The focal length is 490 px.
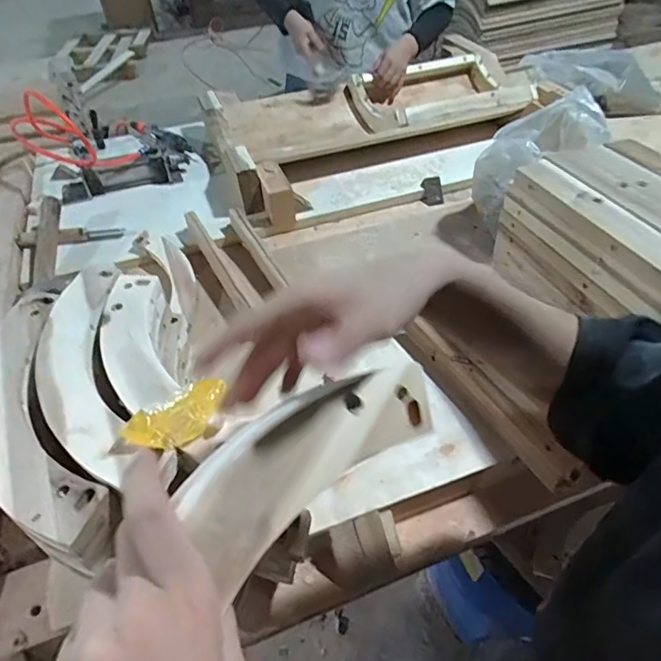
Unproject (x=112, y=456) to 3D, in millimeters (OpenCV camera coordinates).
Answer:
(-157, 91, 354)

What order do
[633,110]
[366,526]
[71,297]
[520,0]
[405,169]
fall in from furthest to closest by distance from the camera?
[520,0] → [633,110] → [405,169] → [366,526] → [71,297]

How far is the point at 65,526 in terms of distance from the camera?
32.2cm

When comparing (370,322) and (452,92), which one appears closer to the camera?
(370,322)

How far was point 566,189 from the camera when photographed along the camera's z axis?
0.539 metres

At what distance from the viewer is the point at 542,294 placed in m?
0.614

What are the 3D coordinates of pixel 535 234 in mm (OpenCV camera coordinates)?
(247, -115, 591)

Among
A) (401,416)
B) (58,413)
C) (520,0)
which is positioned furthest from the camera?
(520,0)

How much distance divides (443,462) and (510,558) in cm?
48.2

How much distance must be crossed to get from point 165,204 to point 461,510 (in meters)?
0.855

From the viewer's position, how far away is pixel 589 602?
0.290 metres

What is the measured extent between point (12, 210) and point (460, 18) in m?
1.789

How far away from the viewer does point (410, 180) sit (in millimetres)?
1080

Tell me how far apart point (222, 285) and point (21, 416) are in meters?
0.522

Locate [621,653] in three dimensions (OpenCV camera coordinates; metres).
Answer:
(0.140, 0.155, 0.236)

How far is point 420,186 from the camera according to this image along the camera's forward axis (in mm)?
1061

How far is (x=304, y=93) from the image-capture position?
1258 millimetres

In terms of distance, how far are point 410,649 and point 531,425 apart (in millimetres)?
964

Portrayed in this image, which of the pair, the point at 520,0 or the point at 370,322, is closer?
the point at 370,322

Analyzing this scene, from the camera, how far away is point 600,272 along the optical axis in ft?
1.669

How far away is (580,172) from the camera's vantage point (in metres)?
0.559

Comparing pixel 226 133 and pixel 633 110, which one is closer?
pixel 226 133

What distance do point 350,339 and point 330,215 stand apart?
0.819 m
